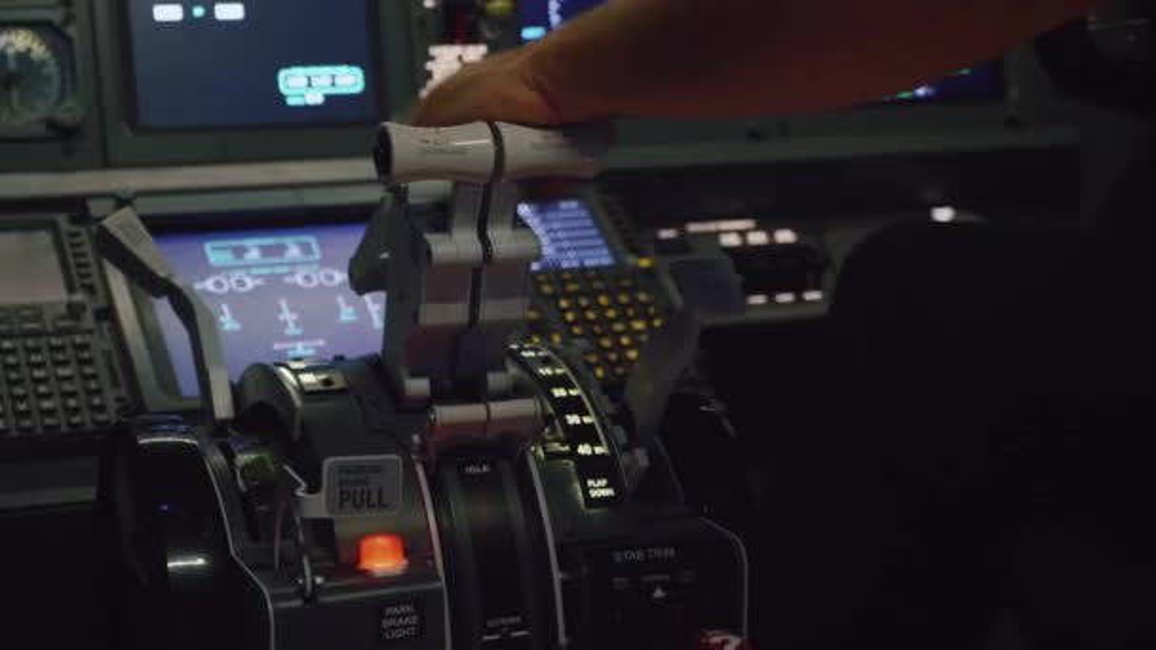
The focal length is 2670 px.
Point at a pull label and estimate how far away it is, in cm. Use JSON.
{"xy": [364, 485], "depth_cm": 142.2}
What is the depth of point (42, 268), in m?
2.15
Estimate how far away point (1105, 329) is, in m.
1.32
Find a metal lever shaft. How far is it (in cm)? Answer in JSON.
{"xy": [179, 295], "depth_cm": 163.6}
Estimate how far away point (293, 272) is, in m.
2.24
